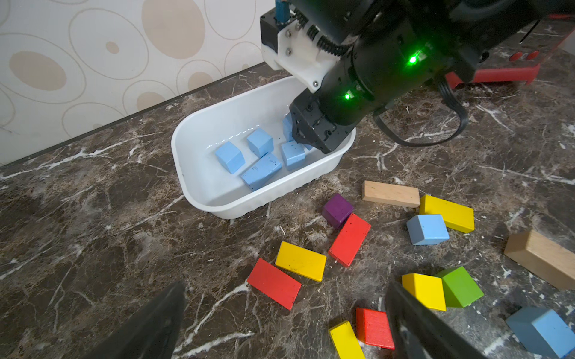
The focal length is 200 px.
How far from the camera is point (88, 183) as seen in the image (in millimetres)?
333

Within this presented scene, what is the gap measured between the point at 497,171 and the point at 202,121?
1.527ft

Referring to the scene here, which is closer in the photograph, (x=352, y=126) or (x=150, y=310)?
(x=150, y=310)

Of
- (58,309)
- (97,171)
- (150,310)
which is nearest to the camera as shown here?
(150,310)

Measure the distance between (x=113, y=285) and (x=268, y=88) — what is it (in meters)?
0.337

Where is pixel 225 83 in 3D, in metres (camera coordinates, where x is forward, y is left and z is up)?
(0.435, 0.129, 0.192)

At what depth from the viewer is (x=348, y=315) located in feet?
0.769

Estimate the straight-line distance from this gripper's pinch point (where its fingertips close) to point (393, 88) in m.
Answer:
0.148

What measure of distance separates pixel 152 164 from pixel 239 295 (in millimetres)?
252

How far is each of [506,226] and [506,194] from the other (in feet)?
0.165

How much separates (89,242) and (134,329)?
323 mm

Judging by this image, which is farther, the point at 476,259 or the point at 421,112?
the point at 421,112

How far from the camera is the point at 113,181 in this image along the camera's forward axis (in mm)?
333

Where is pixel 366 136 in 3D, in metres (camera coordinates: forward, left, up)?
(0.354, -0.143, 0.070)

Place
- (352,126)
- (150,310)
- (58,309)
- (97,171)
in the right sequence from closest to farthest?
(150,310)
(352,126)
(58,309)
(97,171)

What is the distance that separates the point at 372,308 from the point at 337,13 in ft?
0.897

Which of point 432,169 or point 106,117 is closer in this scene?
point 432,169

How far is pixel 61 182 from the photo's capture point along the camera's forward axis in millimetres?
336

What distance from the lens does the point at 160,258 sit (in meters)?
0.273

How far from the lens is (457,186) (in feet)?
0.993

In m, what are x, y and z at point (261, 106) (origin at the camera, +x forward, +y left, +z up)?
(0.344, 0.041, 0.115)

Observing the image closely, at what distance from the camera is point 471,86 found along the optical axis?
398 millimetres

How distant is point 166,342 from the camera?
0.266 ft

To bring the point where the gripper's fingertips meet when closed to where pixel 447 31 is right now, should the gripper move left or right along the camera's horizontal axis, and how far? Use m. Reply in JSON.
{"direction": "right", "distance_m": 0.093}

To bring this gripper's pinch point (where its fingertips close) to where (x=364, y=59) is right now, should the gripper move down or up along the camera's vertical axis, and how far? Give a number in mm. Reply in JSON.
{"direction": "up", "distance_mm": 133}

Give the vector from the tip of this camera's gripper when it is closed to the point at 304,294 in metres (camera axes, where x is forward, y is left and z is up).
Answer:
(0.151, -0.023, -0.083)

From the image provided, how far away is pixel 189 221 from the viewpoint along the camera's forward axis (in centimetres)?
29.5
